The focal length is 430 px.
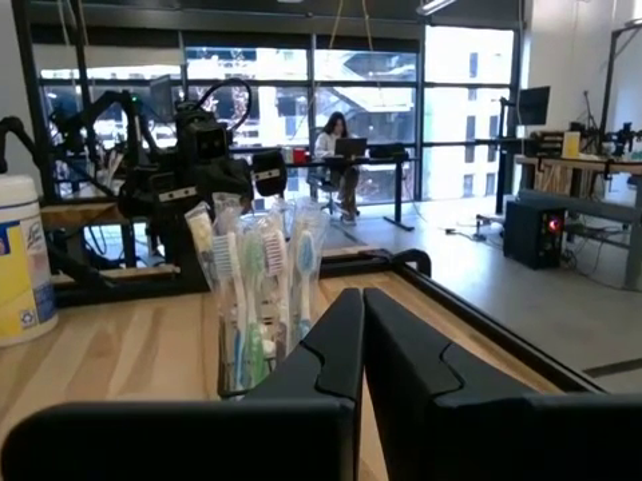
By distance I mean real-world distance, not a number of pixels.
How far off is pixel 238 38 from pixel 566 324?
12.403 ft

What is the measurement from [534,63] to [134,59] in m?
4.164

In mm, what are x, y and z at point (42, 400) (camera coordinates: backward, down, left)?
(-443, 162, 282)

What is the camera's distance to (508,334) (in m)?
0.520

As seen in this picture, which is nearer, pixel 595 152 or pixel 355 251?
pixel 355 251

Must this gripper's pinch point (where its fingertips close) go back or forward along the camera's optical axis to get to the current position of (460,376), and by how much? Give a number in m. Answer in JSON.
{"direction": "back", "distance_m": 0.045}

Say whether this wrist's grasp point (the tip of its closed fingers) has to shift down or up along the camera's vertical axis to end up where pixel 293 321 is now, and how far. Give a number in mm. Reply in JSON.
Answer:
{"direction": "down", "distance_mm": 40}

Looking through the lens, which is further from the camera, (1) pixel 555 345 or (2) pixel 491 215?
(2) pixel 491 215

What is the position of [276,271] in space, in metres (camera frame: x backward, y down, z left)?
(-0.302, 0.022, 0.031)

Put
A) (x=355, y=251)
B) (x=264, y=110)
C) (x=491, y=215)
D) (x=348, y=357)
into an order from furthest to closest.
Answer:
(x=264, y=110)
(x=491, y=215)
(x=355, y=251)
(x=348, y=357)

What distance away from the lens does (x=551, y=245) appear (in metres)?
3.143

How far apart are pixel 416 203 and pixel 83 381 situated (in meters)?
4.874

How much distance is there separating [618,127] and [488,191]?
1.726m

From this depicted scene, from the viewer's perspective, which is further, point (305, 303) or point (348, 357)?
point (305, 303)

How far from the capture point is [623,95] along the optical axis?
3.511 metres

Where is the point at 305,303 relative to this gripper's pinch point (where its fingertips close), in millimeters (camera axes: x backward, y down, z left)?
(-204, 28, 23)

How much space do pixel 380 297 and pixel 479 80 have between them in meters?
5.492

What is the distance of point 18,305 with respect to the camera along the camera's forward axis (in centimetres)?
55.3

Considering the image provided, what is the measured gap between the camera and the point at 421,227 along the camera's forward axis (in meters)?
4.329

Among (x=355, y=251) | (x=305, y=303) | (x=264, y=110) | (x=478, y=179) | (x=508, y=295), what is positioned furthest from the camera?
(x=478, y=179)

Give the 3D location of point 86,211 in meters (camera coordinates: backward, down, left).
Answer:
(-1.568, -0.103, 0.841)

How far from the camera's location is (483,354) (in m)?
0.505

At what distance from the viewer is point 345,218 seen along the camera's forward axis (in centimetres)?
442.3

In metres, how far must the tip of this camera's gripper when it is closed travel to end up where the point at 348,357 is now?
0.040

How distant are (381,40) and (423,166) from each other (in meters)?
1.445

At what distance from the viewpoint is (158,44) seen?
4.097 m

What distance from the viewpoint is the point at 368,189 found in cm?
475.1
